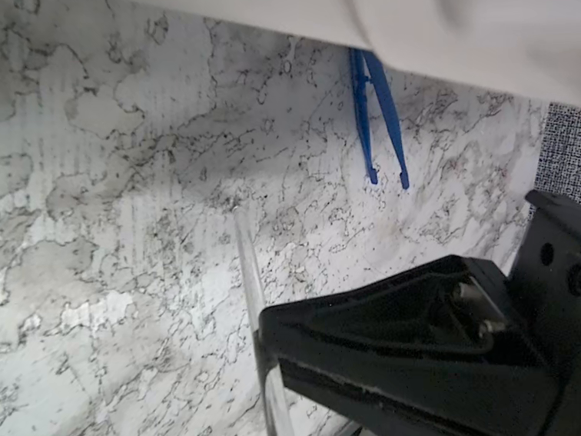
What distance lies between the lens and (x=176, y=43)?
0.617 ft

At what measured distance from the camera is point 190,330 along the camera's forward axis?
225 millimetres

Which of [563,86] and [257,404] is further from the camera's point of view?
[257,404]

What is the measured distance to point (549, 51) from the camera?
0.212ft

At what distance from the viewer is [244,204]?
235 mm

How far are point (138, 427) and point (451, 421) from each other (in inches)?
5.23

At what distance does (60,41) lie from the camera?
15.8 cm

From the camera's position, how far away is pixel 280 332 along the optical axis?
14.6 cm

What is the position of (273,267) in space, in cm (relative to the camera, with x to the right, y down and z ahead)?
(-0.7, 2.4, 26.1)

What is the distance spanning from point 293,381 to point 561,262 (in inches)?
3.24

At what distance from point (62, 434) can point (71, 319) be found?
1.60 inches

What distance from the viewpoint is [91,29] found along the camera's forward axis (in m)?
0.16

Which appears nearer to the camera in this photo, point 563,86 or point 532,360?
point 563,86

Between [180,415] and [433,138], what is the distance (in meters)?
0.25

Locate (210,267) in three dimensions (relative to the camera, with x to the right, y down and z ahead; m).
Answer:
(-0.033, 0.021, 0.227)

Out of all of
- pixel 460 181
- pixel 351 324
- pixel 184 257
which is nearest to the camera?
pixel 351 324

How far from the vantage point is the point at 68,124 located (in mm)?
165

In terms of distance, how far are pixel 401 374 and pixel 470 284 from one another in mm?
48

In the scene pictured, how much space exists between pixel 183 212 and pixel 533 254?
5.08 inches

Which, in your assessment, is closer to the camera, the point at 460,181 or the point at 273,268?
the point at 273,268

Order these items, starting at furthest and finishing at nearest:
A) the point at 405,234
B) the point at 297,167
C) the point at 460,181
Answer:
1. the point at 460,181
2. the point at 405,234
3. the point at 297,167

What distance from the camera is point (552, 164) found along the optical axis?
68.2 centimetres

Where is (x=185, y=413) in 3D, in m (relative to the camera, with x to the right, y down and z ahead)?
(-0.046, 0.082, 0.234)
